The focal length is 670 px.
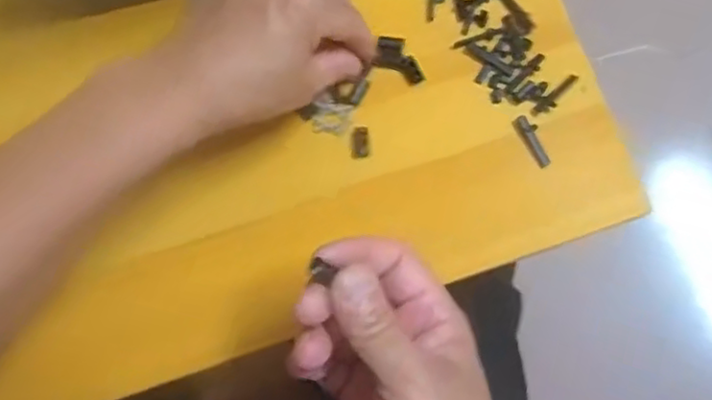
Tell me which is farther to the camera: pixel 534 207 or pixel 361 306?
pixel 534 207

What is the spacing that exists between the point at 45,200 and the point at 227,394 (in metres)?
0.504

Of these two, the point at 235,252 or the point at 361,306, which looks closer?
the point at 361,306

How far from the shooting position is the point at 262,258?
0.423 metres

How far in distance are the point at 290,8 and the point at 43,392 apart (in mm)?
255

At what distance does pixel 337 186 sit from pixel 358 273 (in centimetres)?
12.7

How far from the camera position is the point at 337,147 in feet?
1.413

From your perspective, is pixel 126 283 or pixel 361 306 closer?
pixel 361 306

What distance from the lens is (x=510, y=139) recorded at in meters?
0.415

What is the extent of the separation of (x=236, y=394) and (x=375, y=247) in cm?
52.5

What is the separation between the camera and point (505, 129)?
416mm

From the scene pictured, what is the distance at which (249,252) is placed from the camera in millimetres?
424

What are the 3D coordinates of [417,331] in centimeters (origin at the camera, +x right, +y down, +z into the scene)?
(3.0, 6.1, 32.1)

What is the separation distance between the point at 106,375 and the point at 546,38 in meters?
0.332

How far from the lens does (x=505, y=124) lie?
417 millimetres

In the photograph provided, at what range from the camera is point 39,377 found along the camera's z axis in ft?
1.369

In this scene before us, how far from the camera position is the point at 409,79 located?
434 mm

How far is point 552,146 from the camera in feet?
1.347

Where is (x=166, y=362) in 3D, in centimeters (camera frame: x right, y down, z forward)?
(-10.5, 9.1, 41.9)

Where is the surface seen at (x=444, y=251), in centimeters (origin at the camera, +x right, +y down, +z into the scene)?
(5.5, 3.1, 41.3)
